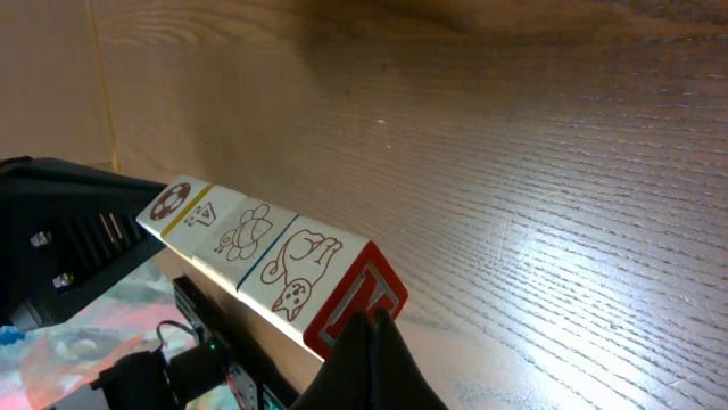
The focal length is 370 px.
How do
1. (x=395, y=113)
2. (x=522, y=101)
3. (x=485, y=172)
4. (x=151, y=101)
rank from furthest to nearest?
(x=151, y=101), (x=395, y=113), (x=485, y=172), (x=522, y=101)

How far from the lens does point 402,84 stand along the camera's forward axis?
228 mm

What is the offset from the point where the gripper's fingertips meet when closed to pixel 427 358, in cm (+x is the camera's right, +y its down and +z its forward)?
(4.8, 7.6, 16.8)

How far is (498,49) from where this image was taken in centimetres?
18.1

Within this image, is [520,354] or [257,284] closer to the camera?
[257,284]

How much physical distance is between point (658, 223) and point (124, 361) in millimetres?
537

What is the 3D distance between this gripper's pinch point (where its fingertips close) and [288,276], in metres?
0.027

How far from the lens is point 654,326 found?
159mm

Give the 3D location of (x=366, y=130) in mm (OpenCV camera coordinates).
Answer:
(4, -51, 258)

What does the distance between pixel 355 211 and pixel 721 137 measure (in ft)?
0.672

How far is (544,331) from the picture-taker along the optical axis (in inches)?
7.72

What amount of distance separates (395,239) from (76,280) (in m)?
0.180

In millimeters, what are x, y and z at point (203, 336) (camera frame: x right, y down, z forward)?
(-233, 196, 543)

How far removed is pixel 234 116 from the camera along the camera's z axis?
391 mm

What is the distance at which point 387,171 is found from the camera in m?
0.252

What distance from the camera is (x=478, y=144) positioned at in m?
0.200

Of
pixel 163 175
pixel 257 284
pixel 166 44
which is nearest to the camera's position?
pixel 257 284

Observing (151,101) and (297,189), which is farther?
(151,101)

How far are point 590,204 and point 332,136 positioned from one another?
0.181 meters

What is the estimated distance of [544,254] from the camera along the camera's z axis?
0.187m

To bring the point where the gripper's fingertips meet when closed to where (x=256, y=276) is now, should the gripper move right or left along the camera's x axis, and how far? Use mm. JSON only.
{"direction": "left", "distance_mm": 31}

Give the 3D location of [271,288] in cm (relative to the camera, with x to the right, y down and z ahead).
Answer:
(-2.5, 2.4, 10.4)

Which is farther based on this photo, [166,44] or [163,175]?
[163,175]

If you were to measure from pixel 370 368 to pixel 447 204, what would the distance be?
16.7 cm

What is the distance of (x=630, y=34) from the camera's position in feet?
0.472

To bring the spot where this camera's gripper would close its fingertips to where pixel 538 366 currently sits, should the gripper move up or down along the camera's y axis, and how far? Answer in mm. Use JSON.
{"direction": "down", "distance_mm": 55}

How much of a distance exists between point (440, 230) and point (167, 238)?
0.501ft
